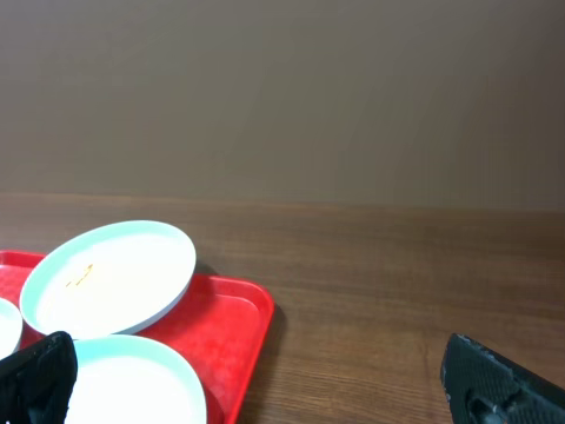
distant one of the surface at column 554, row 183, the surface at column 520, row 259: The surface at column 554, row 183.
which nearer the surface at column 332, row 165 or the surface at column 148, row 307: The surface at column 148, row 307.
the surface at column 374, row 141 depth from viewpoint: 574 millimetres.
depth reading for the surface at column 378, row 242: 512 millimetres.
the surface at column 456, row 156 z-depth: 566 millimetres.
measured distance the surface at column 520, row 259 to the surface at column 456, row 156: 172 millimetres.
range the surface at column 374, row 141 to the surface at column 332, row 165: 72 millimetres.
